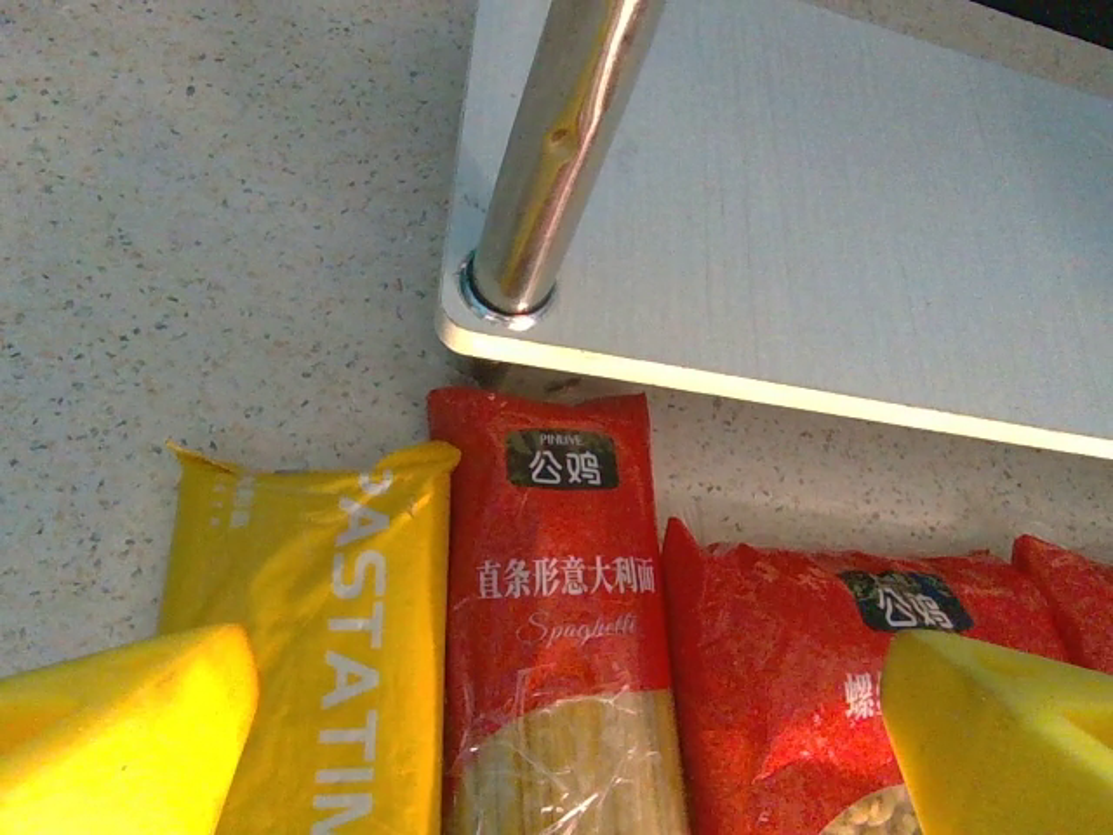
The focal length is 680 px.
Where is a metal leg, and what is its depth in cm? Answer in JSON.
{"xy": [593, 44], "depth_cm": 12.6}
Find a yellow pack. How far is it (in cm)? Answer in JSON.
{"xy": [326, 564], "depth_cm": 20.2}
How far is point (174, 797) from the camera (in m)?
0.077
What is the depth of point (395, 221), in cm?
28.2
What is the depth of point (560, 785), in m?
0.193
